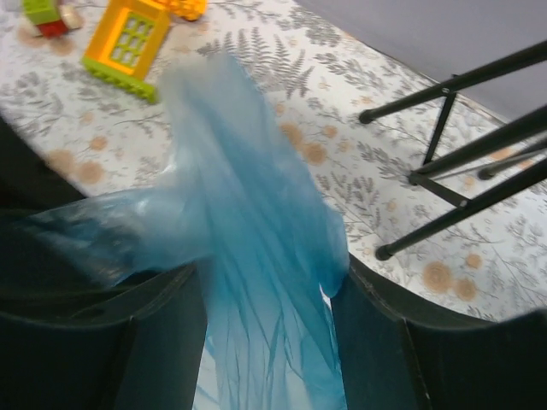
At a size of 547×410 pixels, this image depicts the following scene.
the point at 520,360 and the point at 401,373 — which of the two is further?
the point at 401,373

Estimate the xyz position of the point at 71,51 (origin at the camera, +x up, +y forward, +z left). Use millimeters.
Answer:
(206, 435, 265)

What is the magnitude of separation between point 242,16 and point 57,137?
0.958 feet

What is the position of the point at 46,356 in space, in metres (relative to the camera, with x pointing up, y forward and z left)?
(-0.020, 0.046, 0.031)

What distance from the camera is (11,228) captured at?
0.279 feet

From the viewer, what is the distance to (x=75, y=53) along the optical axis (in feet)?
1.428

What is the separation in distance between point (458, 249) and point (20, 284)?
46.7 centimetres

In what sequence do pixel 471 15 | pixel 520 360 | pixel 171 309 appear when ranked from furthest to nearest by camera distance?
1. pixel 471 15
2. pixel 171 309
3. pixel 520 360

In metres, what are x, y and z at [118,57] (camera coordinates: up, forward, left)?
(0.198, 0.435, 0.203)

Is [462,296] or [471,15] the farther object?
[462,296]

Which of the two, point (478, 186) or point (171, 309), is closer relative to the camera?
point (171, 309)

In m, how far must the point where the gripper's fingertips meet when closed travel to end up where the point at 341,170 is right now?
0.311

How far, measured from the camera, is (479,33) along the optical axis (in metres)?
0.386

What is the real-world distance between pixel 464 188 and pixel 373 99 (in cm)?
17.1

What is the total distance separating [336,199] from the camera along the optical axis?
0.432 meters

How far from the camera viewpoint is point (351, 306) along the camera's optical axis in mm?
107

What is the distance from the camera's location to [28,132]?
0.415 metres

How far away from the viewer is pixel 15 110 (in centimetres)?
41.7

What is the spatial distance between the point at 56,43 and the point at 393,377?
54.2 centimetres

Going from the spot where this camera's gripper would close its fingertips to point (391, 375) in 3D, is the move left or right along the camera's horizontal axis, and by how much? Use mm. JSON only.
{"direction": "right", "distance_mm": 26}

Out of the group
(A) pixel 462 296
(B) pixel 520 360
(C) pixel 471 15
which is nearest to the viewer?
(B) pixel 520 360

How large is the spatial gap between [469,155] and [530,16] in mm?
168

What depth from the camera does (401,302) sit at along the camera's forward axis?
3.32 inches

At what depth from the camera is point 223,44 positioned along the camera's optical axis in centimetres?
45.3

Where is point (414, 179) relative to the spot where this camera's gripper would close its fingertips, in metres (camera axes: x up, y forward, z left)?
(0.055, 0.262, -0.174)

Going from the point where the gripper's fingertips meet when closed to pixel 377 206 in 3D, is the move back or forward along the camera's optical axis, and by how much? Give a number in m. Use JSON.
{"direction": "forward", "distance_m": 0.286}

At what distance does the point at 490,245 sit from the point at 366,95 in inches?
10.23
